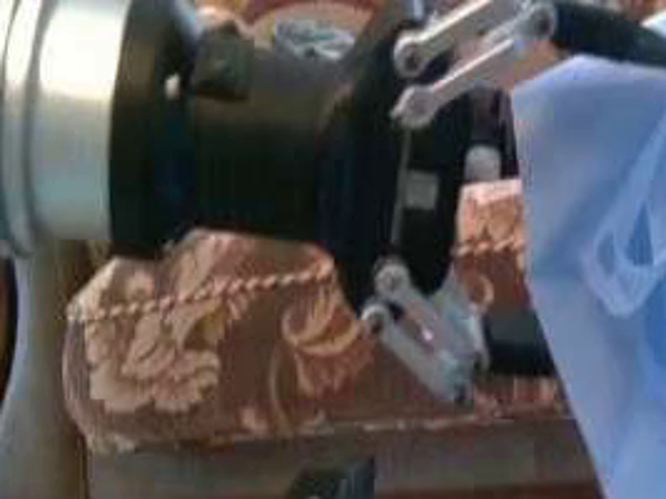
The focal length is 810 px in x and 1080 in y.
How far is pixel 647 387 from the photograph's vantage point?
0.32m

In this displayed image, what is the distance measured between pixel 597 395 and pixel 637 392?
0.054ft

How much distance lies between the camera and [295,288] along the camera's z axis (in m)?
1.12

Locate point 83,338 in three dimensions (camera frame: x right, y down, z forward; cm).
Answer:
(-32.4, 8.9, 120.4)

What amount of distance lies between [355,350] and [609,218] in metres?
0.78

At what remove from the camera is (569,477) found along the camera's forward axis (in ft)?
3.63

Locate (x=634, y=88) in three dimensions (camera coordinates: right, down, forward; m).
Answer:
(0.117, -0.047, 0.302)

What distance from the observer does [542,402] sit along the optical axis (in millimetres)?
1005

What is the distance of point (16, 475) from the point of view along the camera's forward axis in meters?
1.34

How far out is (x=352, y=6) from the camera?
6.695 ft

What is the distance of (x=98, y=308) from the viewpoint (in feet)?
3.94

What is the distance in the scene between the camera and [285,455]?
47.02 inches

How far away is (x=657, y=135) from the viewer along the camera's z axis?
0.30 meters

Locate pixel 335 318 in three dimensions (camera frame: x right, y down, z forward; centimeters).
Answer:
(0.8, 6.7, 109.6)
